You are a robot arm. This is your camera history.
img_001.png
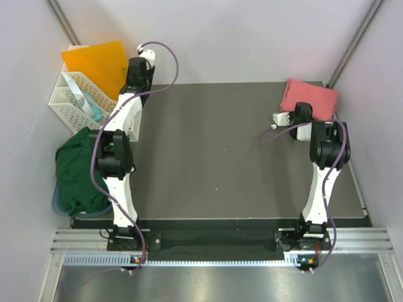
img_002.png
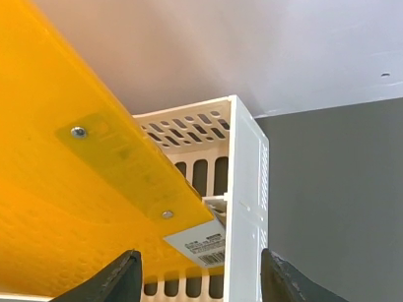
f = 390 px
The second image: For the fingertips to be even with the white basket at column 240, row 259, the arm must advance 7 cm.
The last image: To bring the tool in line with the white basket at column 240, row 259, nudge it right.
